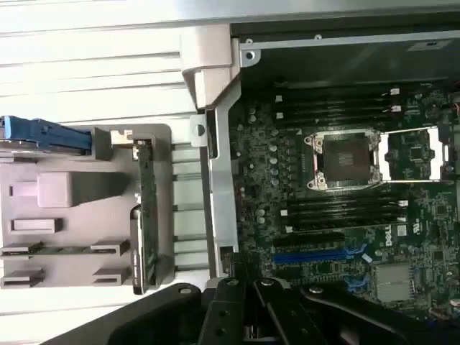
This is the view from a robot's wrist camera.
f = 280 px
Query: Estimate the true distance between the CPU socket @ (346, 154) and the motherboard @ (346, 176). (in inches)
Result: 1.1
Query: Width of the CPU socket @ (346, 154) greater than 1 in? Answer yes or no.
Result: Yes
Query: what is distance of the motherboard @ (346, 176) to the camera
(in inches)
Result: 13.9
